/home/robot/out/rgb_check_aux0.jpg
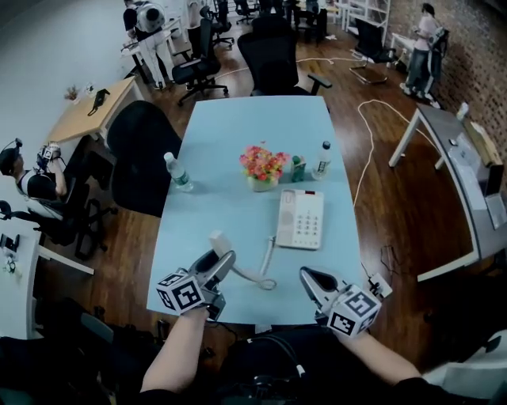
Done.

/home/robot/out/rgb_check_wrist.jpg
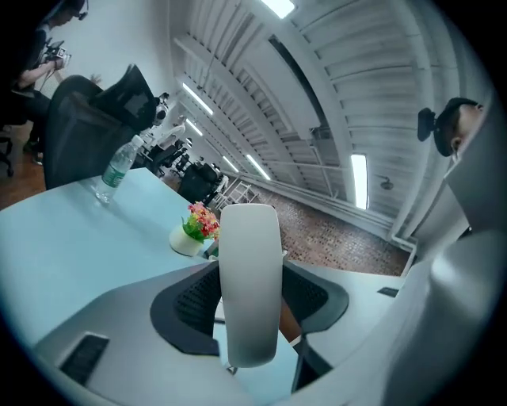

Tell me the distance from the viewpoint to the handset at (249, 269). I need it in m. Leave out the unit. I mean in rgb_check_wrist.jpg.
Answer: 0.08
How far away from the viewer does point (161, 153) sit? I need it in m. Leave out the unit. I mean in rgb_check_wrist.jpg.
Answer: 1.69
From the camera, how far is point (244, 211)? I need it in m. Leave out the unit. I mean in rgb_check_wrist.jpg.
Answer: 0.10
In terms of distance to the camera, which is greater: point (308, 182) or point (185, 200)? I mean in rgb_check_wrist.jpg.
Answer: point (308, 182)
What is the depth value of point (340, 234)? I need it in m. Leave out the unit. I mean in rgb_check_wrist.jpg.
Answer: 2.54
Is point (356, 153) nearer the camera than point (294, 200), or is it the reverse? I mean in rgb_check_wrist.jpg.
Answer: point (356, 153)
